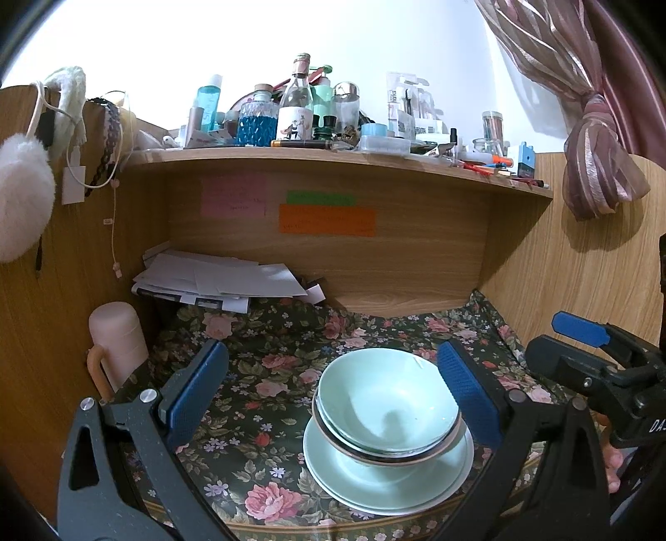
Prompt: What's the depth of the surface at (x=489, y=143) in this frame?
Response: 0.413 m.

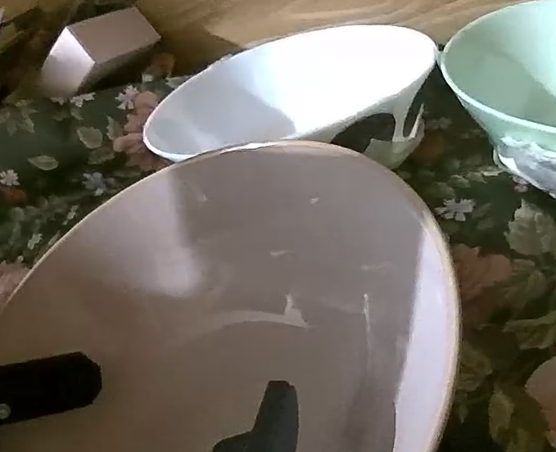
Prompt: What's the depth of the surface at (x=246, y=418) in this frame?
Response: 0.152 m.

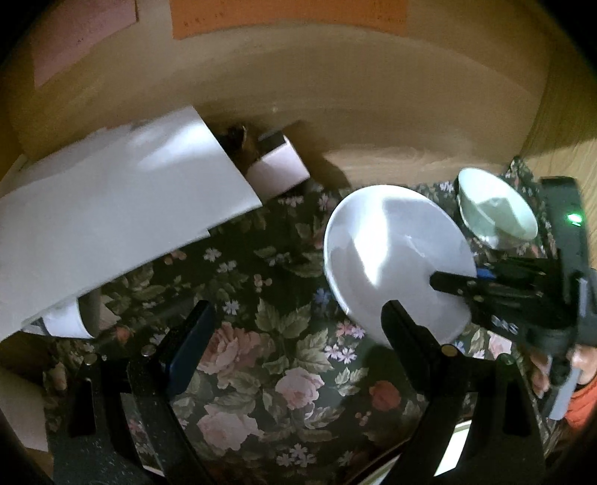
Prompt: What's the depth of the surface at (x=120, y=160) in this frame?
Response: 0.107 m.

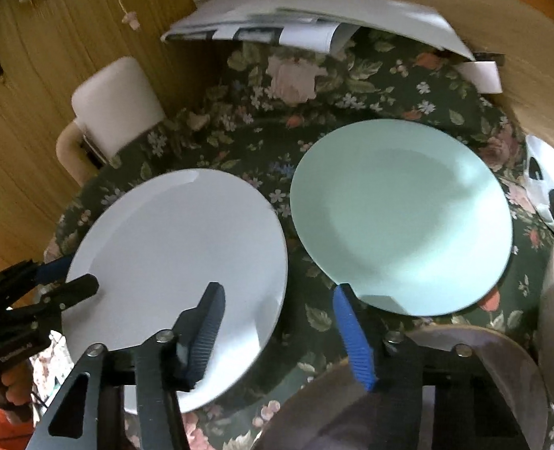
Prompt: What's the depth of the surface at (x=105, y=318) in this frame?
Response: 0.151 m.

